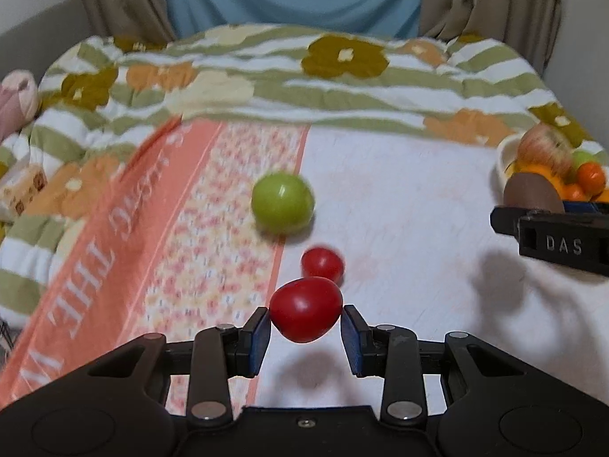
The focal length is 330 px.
**Question:** If someone wrongly assumed the red cherry tomato at (306, 307) and the green apple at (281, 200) were equally far from the camera, would they overestimate or underestimate how big the red cherry tomato at (306, 307) is compared with the green apple?
A) underestimate
B) overestimate
**Answer:** B) overestimate

**Question:** If you spun the picture half a turn, which of the red cherry tomato at (306, 307) or the green apple would sit lower in the frame?
A) the green apple
B) the red cherry tomato
**Answer:** A) the green apple

**Question:** Does the red cherry tomato at (306, 307) fall short of being as far from the camera as the green apple?
A) yes
B) no
**Answer:** A) yes

